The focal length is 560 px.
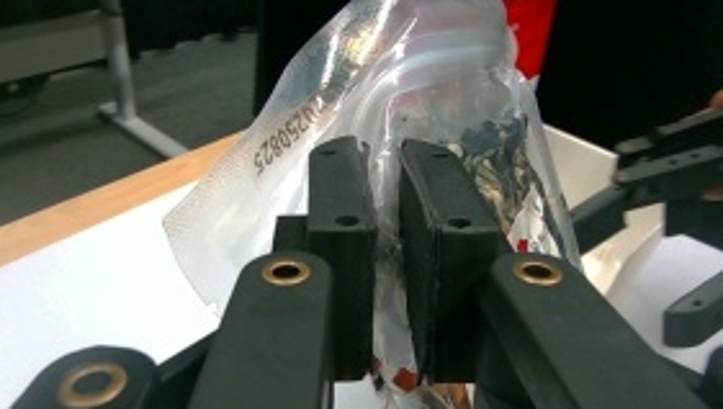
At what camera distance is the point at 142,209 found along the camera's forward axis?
0.488 meters

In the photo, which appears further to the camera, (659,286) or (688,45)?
(688,45)

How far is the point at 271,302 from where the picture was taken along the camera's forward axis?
6.9cm

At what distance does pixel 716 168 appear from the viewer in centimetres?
26.1

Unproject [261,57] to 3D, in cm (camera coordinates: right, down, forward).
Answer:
(-28.5, -41.5, 158.0)

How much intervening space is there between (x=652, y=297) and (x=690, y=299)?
0.275 meters

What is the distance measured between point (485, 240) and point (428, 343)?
1.9 cm

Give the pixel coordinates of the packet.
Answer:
[418, 73]

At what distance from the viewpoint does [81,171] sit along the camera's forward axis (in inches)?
66.41

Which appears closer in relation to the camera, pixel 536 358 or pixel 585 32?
pixel 536 358

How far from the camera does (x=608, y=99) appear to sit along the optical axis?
39.67 inches

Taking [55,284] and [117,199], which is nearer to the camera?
[55,284]

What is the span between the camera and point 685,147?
0.277 metres

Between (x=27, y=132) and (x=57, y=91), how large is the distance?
33.9 centimetres

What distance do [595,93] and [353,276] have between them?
1.048 metres

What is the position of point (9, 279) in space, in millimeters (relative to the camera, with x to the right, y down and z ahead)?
(-260, 55, 400)

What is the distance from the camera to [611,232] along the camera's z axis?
279 millimetres

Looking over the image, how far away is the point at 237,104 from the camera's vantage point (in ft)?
7.187
